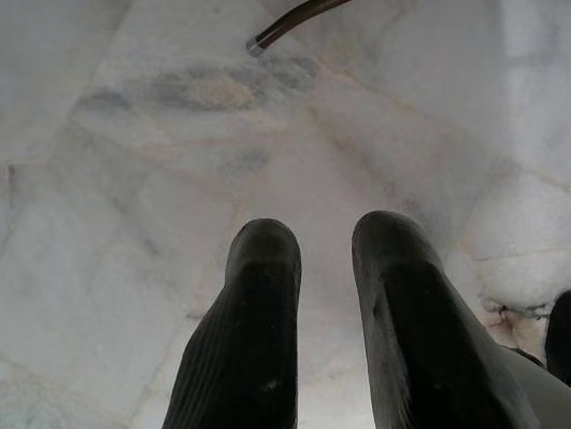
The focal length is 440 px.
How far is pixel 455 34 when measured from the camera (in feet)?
2.19

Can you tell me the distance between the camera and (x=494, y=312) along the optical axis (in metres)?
0.63

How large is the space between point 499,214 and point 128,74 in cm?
62.3

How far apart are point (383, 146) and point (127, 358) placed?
51.8cm

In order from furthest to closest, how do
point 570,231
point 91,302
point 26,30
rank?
1. point 26,30
2. point 91,302
3. point 570,231

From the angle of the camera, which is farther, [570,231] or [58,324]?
[58,324]

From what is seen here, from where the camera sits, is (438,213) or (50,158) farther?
(50,158)

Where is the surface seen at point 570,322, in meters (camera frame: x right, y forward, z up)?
(0.403, 0.606, -0.152)

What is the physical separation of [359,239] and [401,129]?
603mm

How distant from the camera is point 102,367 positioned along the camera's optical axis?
2.280ft

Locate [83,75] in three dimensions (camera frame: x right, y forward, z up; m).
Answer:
(-0.337, 0.737, 0.231)

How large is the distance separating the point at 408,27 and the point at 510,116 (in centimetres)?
20.7

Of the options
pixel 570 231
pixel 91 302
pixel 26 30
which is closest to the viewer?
pixel 570 231

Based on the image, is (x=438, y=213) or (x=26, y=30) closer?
(x=438, y=213)

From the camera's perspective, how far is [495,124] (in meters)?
0.65

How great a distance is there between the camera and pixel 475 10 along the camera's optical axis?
0.67 metres

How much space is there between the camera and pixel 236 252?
0.09m

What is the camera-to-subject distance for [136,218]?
70.2cm

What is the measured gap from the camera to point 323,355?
65.9 centimetres

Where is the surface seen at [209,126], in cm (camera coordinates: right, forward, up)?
(-12.0, 69.7, 13.9)

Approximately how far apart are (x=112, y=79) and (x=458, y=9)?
56.2cm

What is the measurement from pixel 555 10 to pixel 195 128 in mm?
582

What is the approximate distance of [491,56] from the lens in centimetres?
65.9
